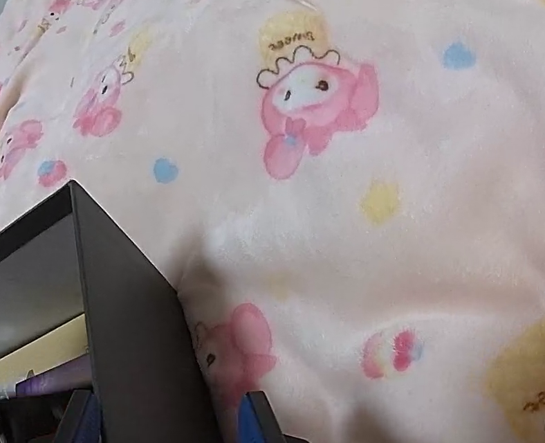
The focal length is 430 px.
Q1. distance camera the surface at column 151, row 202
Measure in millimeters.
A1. About 273 mm from the camera.

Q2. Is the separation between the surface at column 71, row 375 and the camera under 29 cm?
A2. Yes.

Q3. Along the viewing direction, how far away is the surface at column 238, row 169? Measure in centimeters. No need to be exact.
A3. Approximately 24 cm.

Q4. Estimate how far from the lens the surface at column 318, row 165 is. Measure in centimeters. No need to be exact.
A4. 20 cm, roughly.

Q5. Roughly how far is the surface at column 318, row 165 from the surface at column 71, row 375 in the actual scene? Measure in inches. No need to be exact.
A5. Just about 7 in.

